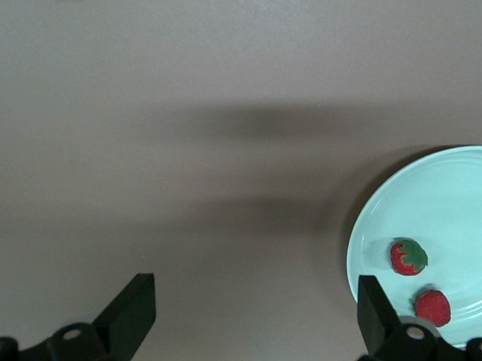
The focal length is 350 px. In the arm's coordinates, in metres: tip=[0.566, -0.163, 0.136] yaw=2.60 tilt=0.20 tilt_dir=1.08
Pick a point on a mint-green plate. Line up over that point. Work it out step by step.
Mint-green plate: at (480, 206)
Going straight down, the gripper lands at: (264, 176)
Error right in the image ≈ 0.194 m
Error up in the image ≈ -0.031 m
Image right, in the arm's axes = (cos(yaw), sin(yaw)) = (cos(2.60), sin(2.60)) = (-0.857, 0.516)
Image up, in the arm's axes = (-sin(yaw), cos(yaw)) = (-0.516, -0.857)
Move = error right × image right + error up × image up = 0.194 × (-0.857, 0.516) + (-0.031) × (-0.516, -0.857) = (-0.150, 0.127) m
Goal = tip + move = (0.566, -0.163) + (-0.150, 0.127) = (0.416, -0.036) m
Length of the move = √((-0.150)² + 0.127²) = 0.197 m
Lined up to begin with (within 0.02 m)? 0.197 ≥ 0.02, so no
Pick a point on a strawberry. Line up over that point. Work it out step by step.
Strawberry: at (409, 258)
Going straight down, the gripper lands at: (264, 176)
Error right in the image ≈ 0.123 m
Error up in the image ≈ -0.067 m
Image right, in the arm's axes = (cos(yaw), sin(yaw)) = (cos(2.60), sin(2.60)) = (-0.857, 0.516)
Image up, in the arm's axes = (-sin(yaw), cos(yaw)) = (-0.516, -0.857)
Move = error right × image right + error up × image up = 0.123 × (-0.857, 0.516) + (-0.067) × (-0.516, -0.857) = (-0.071, 0.121) m
Goal = tip + move = (0.566, -0.163) + (-0.071, 0.121) = (0.495, -0.042) m
Length of the move = √((-0.071)² + 0.121²) = 0.140 m
Lined up to begin with (within 0.02 m)? 0.140 ≥ 0.02, so no
